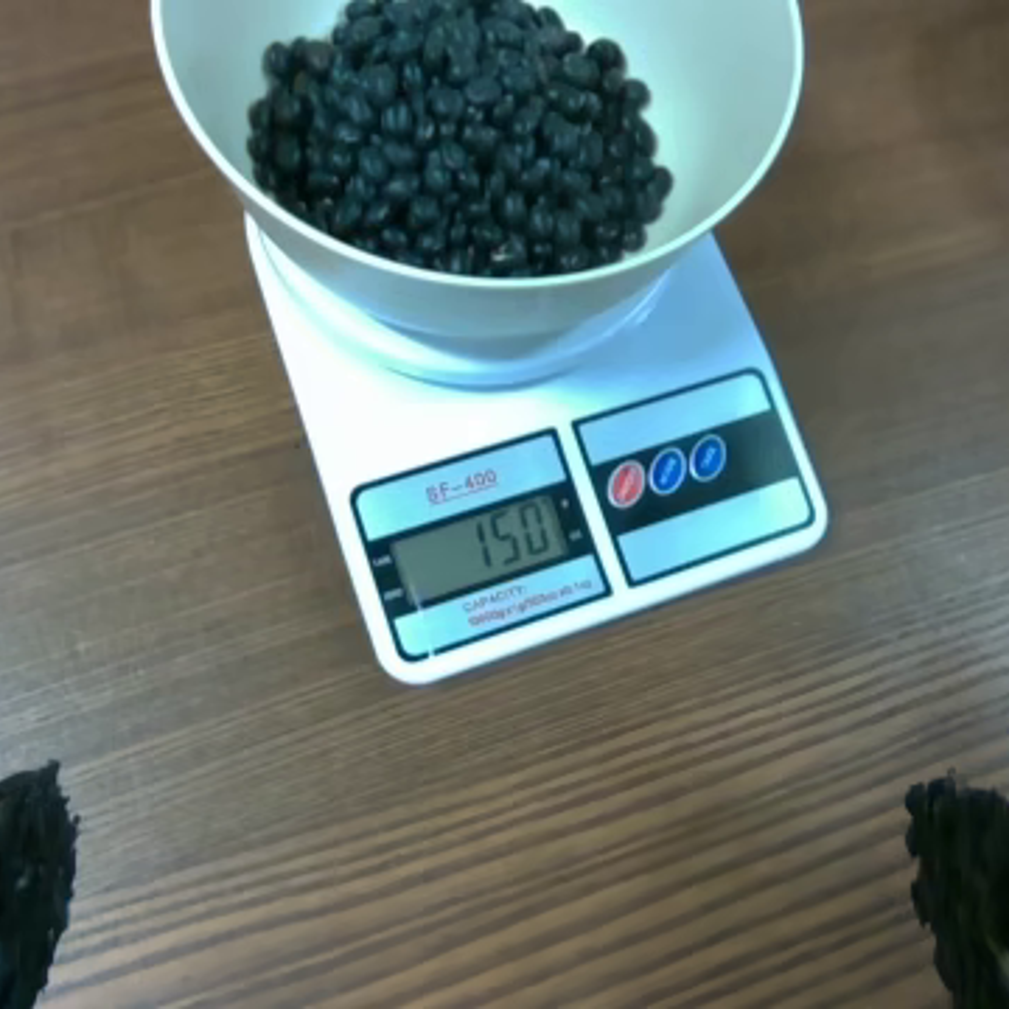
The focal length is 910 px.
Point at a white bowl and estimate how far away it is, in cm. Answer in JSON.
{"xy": [716, 54], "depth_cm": 27.5}
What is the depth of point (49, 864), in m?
0.09
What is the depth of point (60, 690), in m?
0.27
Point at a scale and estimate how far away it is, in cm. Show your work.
Pixel: (564, 480)
Opposite edges: (318, 459), (753, 319)
Size in the image = √((753 - 318)² + (459 - 319)²) = 457 px
Actual size ≈ 15.1 cm
Depth = focal length × actual size / size in the image = 910 × 15.1 / 457 = 30.1 cm
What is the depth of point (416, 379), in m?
0.28
